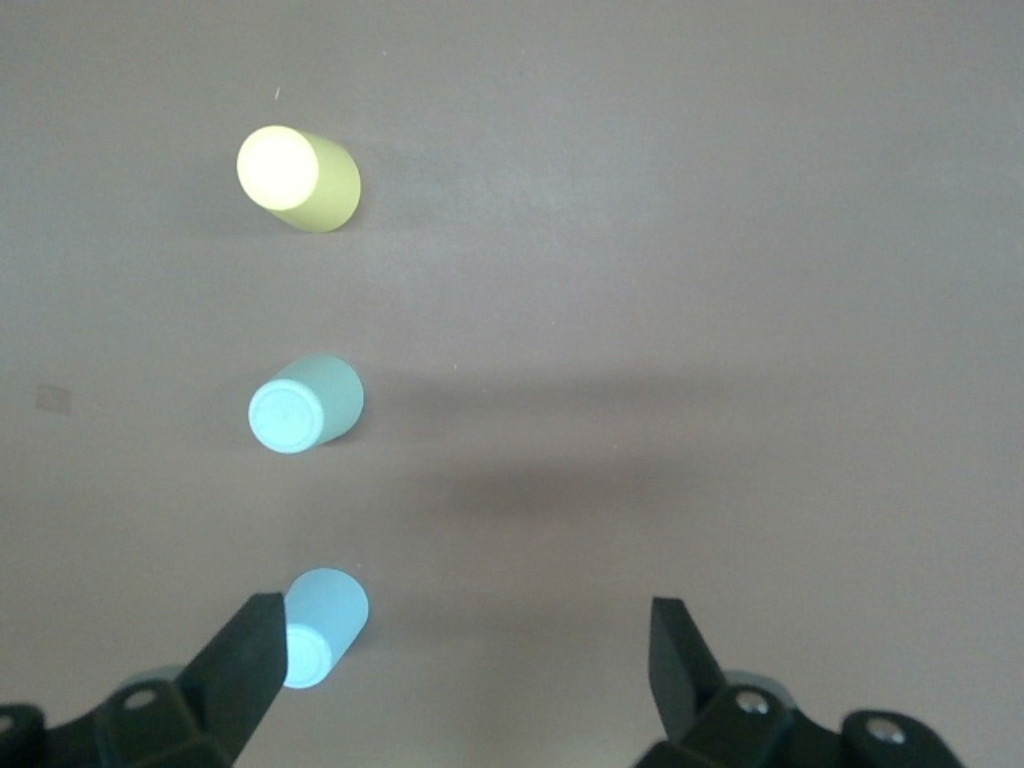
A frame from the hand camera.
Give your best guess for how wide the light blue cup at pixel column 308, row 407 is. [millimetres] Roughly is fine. 67 mm.
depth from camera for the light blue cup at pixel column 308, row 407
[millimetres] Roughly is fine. 454 mm.
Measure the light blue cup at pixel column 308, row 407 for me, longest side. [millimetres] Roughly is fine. 97 mm.
